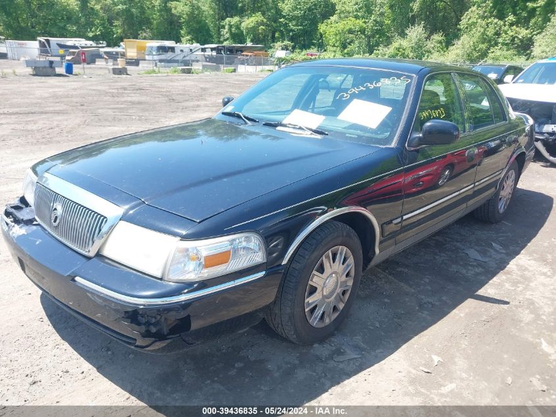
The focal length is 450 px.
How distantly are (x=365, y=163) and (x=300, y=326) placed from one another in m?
1.16

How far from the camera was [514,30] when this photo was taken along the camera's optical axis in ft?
109

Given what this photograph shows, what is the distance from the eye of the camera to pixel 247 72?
3715 centimetres

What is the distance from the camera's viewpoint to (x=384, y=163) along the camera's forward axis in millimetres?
3141

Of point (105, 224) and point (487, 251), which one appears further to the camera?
point (487, 251)

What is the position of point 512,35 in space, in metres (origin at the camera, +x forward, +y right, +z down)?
(33.20, 17.24, -12.72)

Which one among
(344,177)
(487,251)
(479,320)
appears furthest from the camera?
(487,251)

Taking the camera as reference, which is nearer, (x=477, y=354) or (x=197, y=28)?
(x=477, y=354)

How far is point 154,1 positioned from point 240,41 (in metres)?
15.4

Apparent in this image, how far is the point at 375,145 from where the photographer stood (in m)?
3.28

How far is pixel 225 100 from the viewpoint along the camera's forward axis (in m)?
4.71

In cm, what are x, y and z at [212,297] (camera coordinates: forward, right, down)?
(224, -32, 44)

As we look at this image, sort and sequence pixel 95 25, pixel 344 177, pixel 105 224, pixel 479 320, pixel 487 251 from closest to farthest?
1. pixel 105 224
2. pixel 344 177
3. pixel 479 320
4. pixel 487 251
5. pixel 95 25

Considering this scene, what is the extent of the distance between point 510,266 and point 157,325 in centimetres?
358

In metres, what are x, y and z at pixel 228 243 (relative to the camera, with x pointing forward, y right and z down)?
(2.28, -0.25, 0.18)

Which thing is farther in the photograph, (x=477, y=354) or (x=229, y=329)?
(x=477, y=354)

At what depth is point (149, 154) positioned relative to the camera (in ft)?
9.98

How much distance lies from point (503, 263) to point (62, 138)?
8.02 m

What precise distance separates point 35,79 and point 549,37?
95.5 ft

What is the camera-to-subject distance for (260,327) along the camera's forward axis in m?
3.02

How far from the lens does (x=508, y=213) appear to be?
581 cm

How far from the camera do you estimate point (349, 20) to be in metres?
50.1

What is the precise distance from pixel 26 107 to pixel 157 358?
40.2 feet
